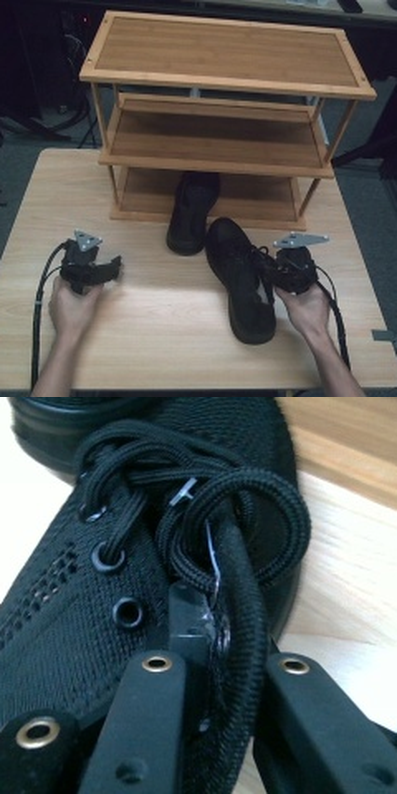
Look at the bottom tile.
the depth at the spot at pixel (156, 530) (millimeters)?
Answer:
111 millimeters from the camera.
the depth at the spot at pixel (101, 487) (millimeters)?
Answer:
117 millimeters from the camera.
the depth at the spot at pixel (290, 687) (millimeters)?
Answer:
69 millimeters from the camera.
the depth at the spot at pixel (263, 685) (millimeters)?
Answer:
75 millimeters from the camera.
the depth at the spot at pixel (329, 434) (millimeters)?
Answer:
221 millimeters from the camera.
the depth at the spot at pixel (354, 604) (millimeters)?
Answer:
175 millimeters from the camera.
